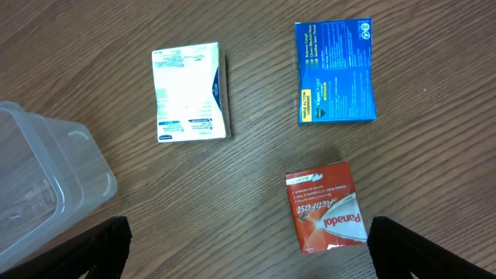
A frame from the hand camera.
the blue box at [333, 42] breadth: 2.9 inches
the red box at [329, 225] ↔ the white box at [188, 66] distance: 9.3 inches
the blue box at [333, 42] depth: 10.8 inches
the red box at [329, 225] measured width: 2.7 inches
shallower of the container at [57, 179] and the white box at [188, 66]: the container
